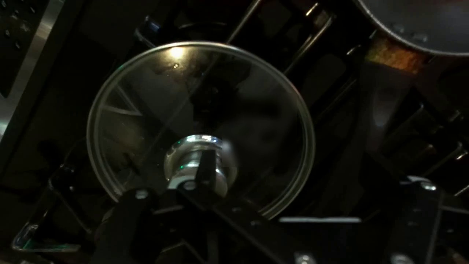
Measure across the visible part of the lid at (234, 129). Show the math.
Real size: about 18.3 cm
Edges: (89, 113), (314, 138)
Size in pixels = sqrt((314 - 89)^2 + (138 - 113)^2) = 226 px
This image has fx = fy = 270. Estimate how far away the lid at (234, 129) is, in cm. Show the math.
Distance = focal length * real size / size in pixels = 270 * 18.3 / 226 = 21.9 cm
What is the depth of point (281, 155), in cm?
24.9
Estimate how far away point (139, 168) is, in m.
0.254
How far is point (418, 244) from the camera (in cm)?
7.7
